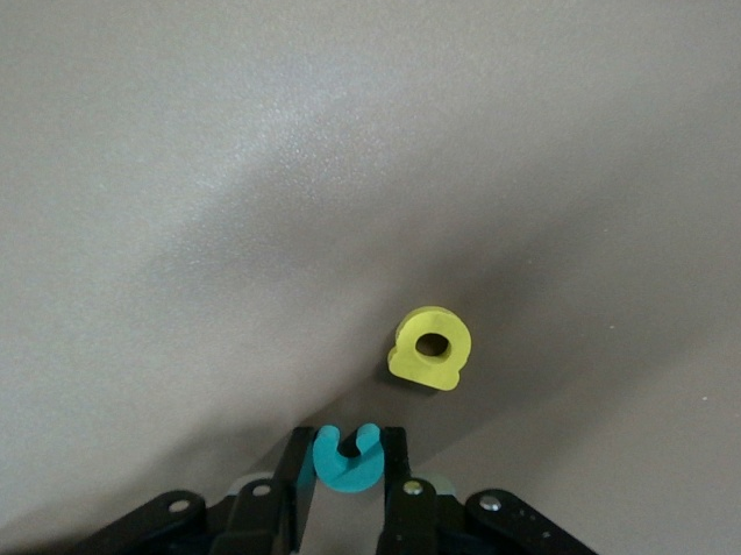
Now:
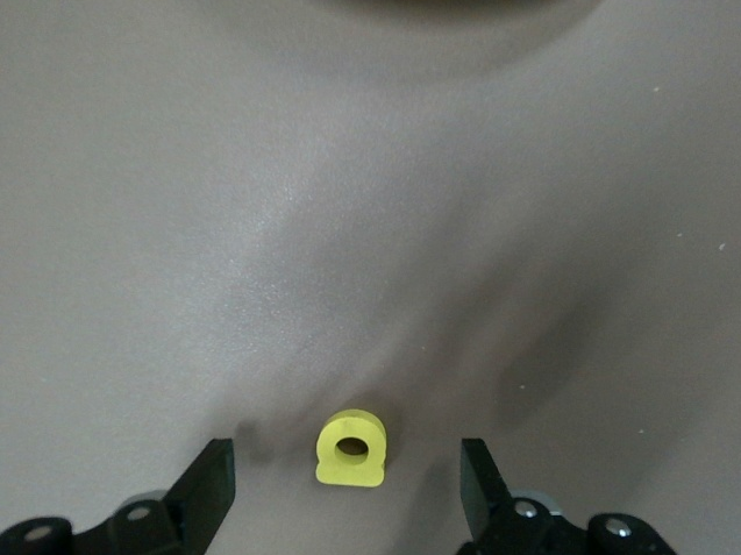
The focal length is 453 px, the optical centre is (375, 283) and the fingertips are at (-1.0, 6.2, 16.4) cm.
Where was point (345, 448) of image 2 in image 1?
[426, 345]
